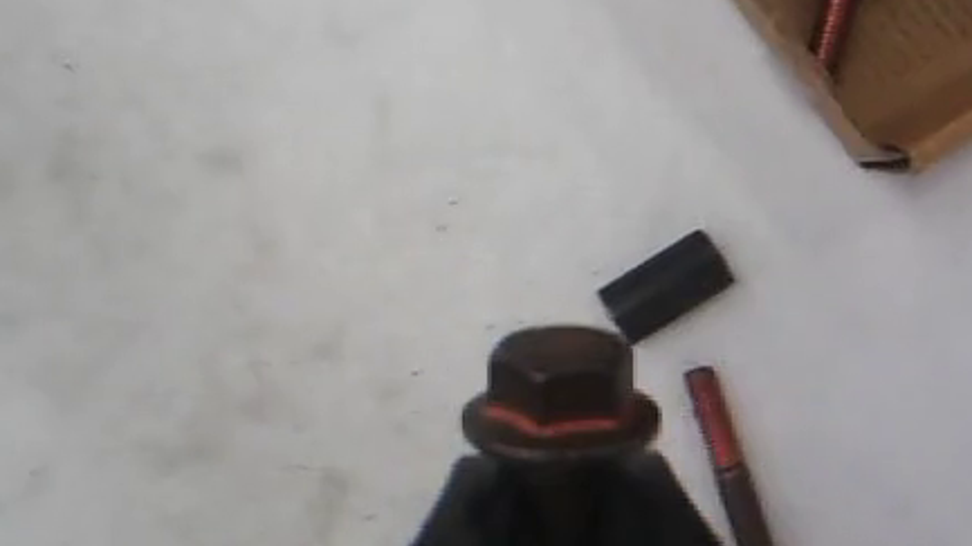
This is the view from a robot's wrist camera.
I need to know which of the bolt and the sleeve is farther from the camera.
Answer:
sleeve
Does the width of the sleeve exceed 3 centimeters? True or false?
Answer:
False.
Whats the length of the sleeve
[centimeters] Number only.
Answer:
3
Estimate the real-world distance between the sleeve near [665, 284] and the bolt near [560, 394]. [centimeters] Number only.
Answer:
18
